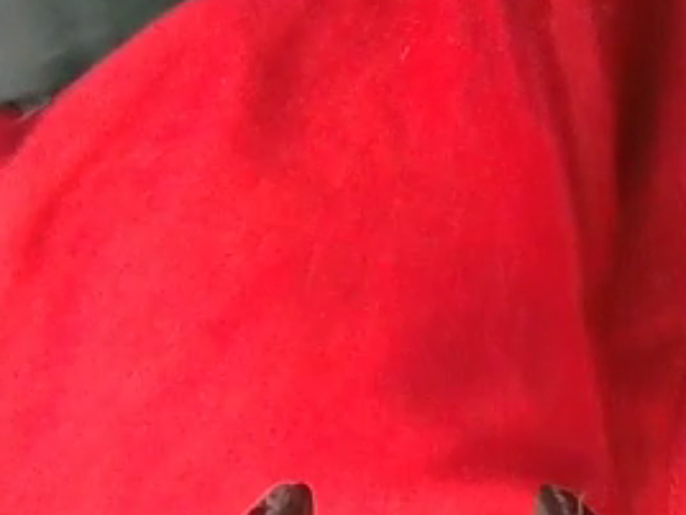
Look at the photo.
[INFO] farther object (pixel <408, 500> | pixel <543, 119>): pixel <408, 500>
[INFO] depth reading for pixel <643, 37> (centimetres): 14
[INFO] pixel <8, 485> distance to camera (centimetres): 20
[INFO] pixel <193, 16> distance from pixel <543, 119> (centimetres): 6
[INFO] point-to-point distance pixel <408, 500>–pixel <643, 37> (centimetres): 8
